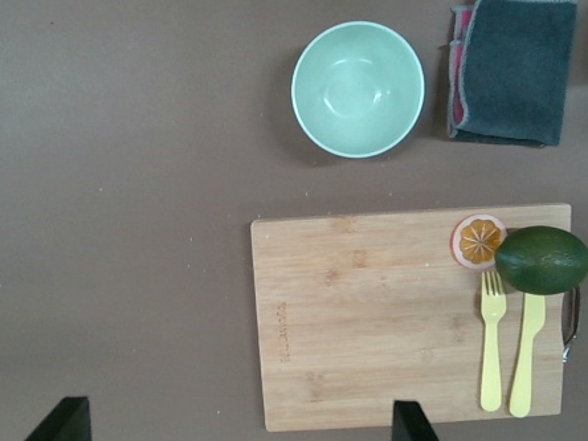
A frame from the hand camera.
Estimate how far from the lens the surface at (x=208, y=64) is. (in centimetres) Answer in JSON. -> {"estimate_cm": 50.9}
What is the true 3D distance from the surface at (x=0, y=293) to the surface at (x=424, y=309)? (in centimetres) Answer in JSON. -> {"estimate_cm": 45.8}
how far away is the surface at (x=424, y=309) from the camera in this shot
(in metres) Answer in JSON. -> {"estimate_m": 0.544}
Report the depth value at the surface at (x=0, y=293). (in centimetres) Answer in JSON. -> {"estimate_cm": 54.6}
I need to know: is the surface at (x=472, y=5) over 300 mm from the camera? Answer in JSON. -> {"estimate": true}
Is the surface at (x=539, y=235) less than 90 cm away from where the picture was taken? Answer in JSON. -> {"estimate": true}
